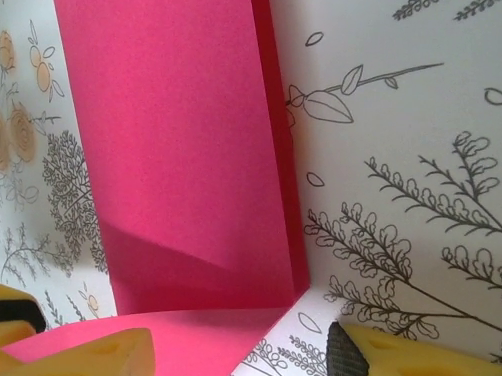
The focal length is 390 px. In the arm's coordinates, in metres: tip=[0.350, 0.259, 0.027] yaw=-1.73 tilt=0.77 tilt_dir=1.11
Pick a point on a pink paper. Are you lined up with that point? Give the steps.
Pink paper: pixel (199, 345)
Going straight down, the gripper lands at: (267, 328)
Offset right in the picture ≈ -0.024 m
Offset up in the picture ≈ -0.014 m
Picture right, in the arm's axes = (cos(yaw), sin(yaw)) = (cos(-1.73), sin(-1.73)) = (-0.159, -0.987)
Picture up, in the arm's axes = (-sin(yaw), cos(yaw)) = (0.987, -0.159)
Move = offset right × picture right + offset up × picture up = -0.024 × (-0.159, -0.987) + (-0.014) × (0.987, -0.159) = (-0.010, 0.026) m
Goal = tip + move = (0.350, 0.259) + (-0.010, 0.026) = (0.340, 0.285) m
Distance to move = √((-0.010)² + 0.026²) = 0.028 m
Lined up (within 0.02 m)? 0.028 ≥ 0.02, so no
